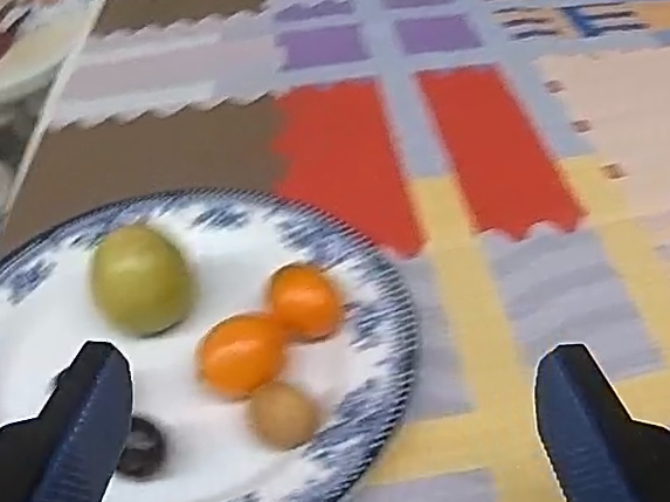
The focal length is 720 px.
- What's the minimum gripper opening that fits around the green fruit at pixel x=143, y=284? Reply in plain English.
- 4.8 centimeters
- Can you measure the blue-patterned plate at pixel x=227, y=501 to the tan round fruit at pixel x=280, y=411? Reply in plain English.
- Around 3.9 centimeters, point to point.
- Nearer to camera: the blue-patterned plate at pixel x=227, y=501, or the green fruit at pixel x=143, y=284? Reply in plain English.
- The blue-patterned plate, I think.
